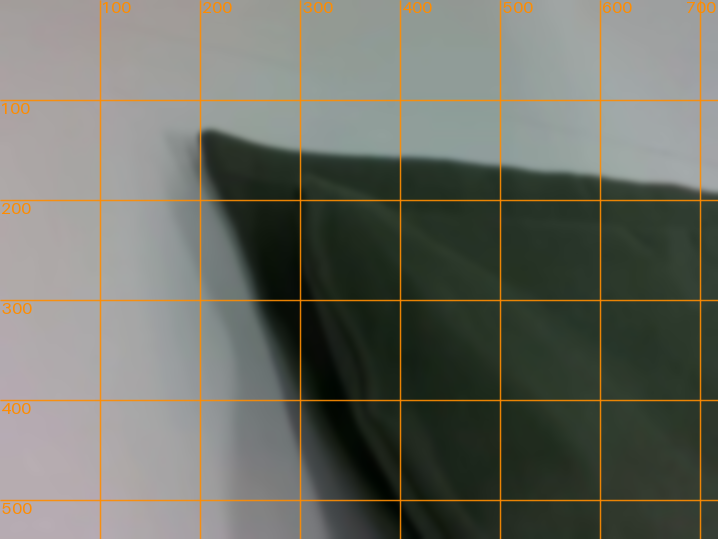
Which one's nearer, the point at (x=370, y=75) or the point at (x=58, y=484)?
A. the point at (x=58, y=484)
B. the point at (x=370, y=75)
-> A
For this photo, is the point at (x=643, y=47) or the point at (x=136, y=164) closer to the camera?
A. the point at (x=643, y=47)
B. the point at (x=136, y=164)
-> B
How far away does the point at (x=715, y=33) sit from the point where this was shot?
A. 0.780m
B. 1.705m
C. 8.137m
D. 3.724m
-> A
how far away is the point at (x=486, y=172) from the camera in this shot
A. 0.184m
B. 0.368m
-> B
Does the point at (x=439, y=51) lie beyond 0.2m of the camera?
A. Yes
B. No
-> A
